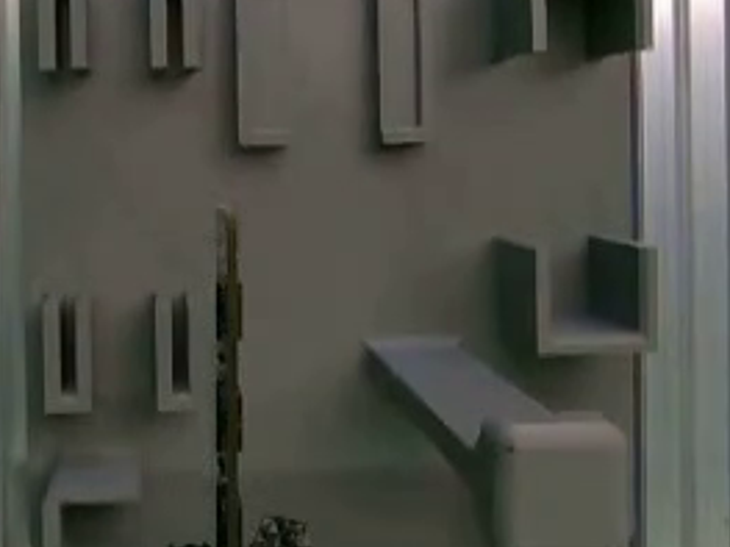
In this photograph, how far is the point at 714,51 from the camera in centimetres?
40.3

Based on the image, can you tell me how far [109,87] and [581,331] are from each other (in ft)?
0.559

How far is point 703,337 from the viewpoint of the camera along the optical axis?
16.29 inches

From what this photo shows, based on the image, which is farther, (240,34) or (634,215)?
(634,215)

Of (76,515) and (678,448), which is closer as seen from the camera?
(76,515)

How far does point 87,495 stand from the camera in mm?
337

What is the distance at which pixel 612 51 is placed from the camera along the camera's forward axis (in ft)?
1.224

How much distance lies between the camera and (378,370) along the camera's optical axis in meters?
0.386

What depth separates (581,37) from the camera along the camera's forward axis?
0.389 metres

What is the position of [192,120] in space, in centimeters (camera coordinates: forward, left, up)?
(36.6, 5.7, 5.1)

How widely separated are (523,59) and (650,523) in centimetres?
16.7

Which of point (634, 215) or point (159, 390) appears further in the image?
point (634, 215)

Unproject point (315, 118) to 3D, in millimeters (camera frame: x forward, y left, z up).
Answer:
(373, 17, 52)

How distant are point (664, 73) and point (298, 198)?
135 mm

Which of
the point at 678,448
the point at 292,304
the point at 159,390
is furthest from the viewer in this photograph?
the point at 678,448

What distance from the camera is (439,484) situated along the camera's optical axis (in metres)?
0.399

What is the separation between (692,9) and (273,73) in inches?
5.91

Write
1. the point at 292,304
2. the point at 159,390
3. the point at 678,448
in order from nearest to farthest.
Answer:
the point at 159,390, the point at 292,304, the point at 678,448

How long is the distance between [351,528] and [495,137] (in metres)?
0.142

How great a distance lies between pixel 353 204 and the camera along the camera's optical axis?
0.379 meters

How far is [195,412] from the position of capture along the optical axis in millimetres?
378

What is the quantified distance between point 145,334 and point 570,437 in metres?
0.165

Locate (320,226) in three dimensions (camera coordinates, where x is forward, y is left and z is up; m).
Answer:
(0.378, 0.015, 0.016)
